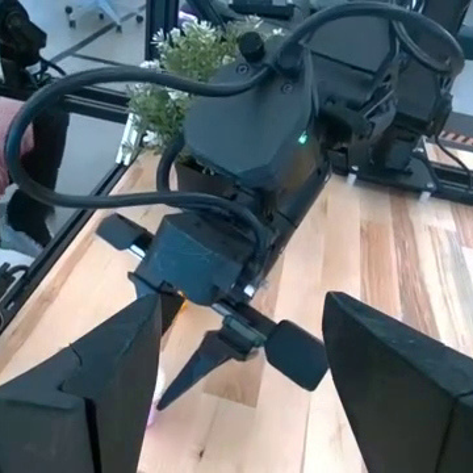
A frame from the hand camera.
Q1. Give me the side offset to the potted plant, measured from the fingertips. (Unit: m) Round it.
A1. Left by 0.02 m

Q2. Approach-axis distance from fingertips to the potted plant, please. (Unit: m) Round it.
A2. 0.35 m

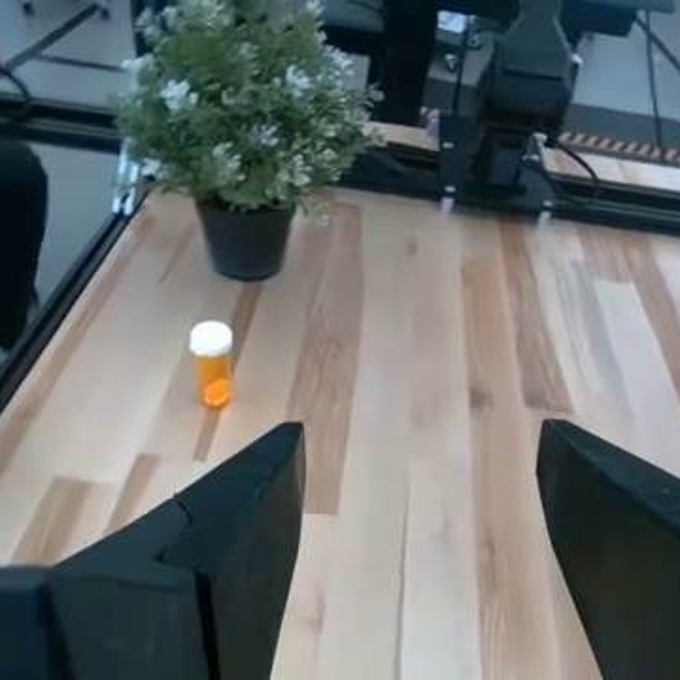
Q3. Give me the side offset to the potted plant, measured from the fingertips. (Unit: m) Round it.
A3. Left by 0.09 m

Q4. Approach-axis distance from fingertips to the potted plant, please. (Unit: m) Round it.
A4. 0.35 m

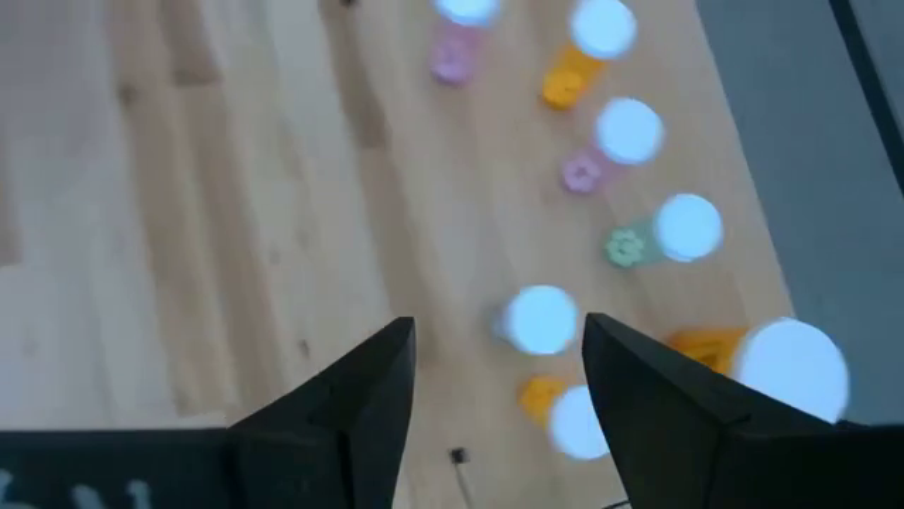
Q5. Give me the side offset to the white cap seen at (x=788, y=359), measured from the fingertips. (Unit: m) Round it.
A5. Right by 0.12 m

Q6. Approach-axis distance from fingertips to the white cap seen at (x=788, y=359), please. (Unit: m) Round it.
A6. 0.05 m

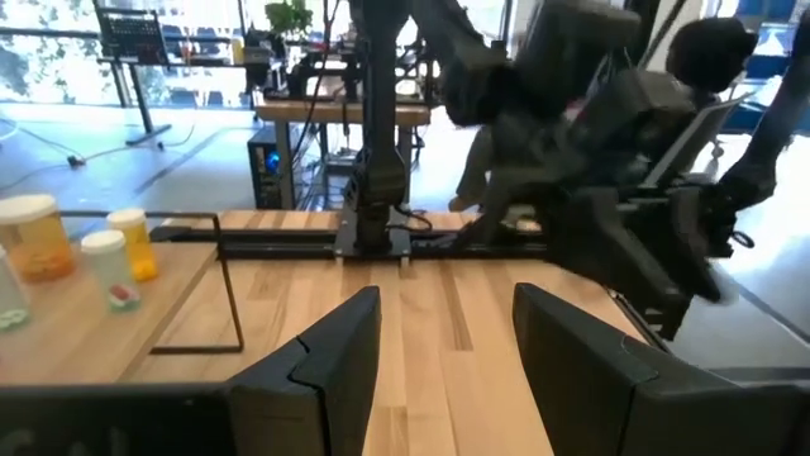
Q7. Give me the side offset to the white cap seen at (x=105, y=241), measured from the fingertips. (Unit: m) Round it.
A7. Left by 0.24 m

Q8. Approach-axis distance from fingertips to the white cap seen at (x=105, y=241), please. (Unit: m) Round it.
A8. 0.19 m

